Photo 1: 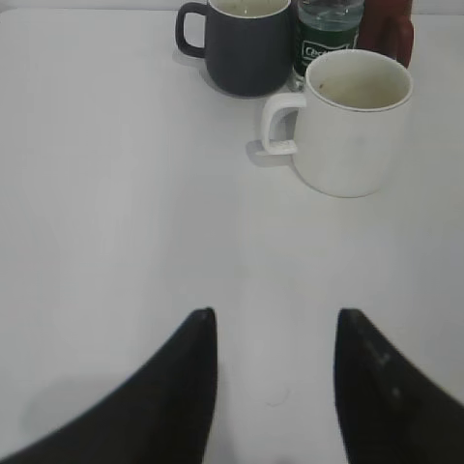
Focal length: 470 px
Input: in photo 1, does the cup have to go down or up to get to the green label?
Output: up
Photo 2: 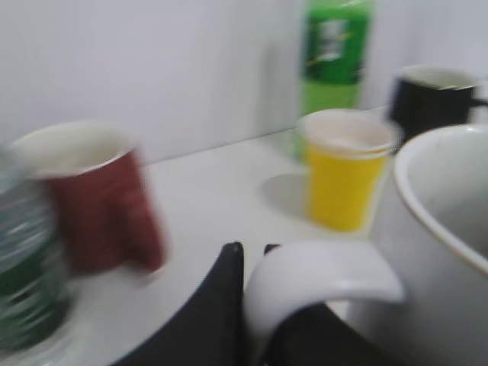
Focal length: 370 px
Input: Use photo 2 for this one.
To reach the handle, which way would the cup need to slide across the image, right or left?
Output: right
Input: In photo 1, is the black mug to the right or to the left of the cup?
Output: left
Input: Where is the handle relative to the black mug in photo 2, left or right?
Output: left
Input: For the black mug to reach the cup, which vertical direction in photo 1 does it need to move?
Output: down
